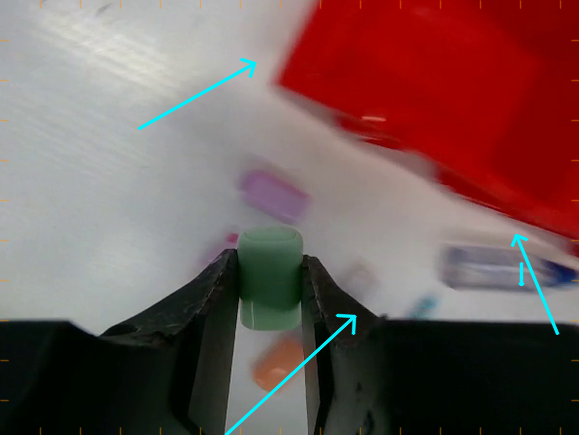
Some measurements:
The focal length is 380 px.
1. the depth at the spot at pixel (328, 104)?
around 19.4 centimetres
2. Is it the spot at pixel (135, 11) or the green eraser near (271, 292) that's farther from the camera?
the spot at pixel (135, 11)
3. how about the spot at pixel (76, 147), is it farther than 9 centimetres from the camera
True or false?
true
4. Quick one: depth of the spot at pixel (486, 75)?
around 26.7 centimetres
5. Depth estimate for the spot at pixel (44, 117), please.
around 20.9 centimetres
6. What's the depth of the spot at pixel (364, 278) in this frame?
around 28.9 centimetres
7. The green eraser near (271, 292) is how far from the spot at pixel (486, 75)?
around 23.3 centimetres
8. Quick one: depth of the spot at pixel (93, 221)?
around 23.1 centimetres
